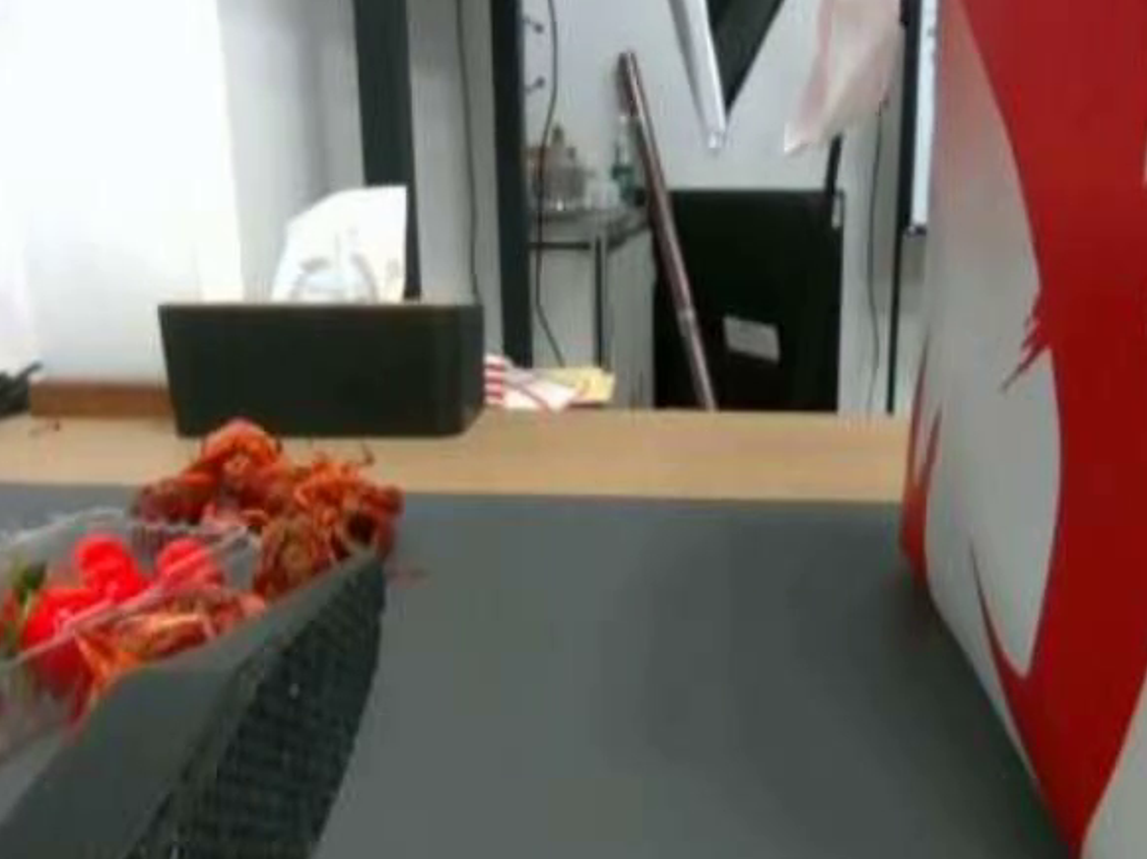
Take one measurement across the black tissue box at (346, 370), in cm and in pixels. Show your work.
Real span ≈ 24.4 cm
Edge pixels: (166, 370), (481, 370)
Span in the image = 481 - 166 = 315 px
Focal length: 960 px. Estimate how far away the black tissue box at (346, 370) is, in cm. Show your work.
Distance = focal length × real span / span in the image = 960 × 24.4 / 315 = 74.4 cm
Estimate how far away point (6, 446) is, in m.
0.730
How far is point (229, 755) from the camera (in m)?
0.085
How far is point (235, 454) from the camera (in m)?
0.566
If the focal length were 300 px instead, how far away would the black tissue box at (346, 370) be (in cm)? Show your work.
Distance = focal length × real span / span in the image = 300 × 24.4 / 315 = 23.2 cm
